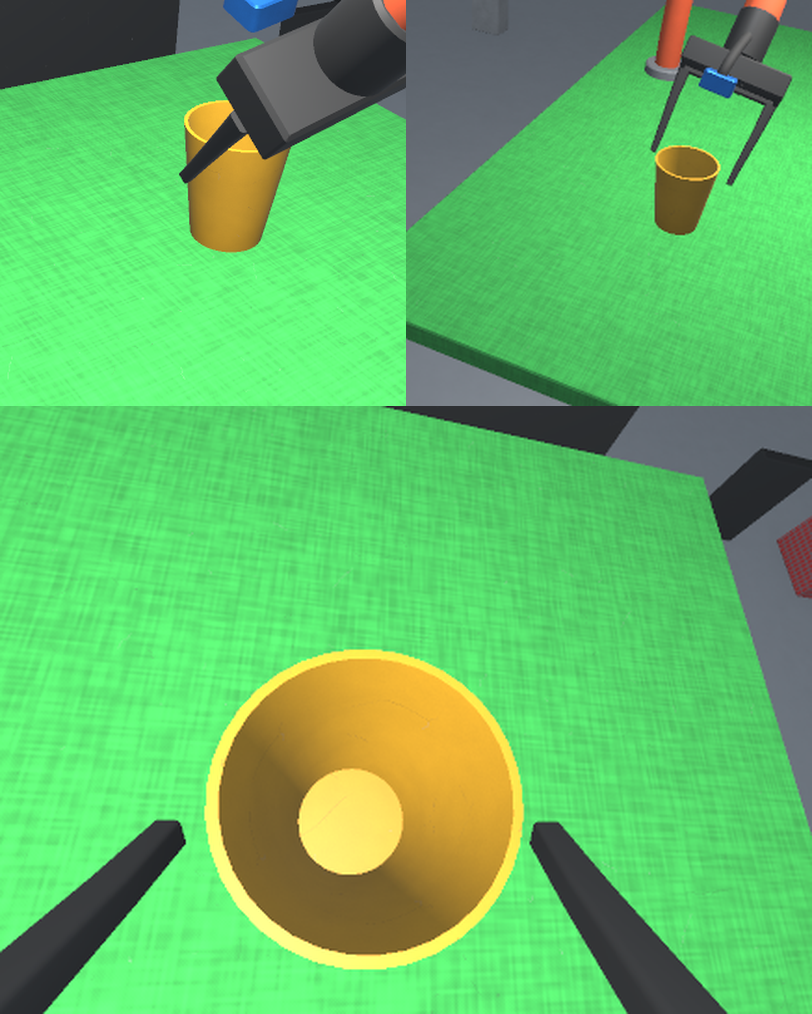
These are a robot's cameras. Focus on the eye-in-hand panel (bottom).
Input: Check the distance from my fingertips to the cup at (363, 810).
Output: 3.3 inches
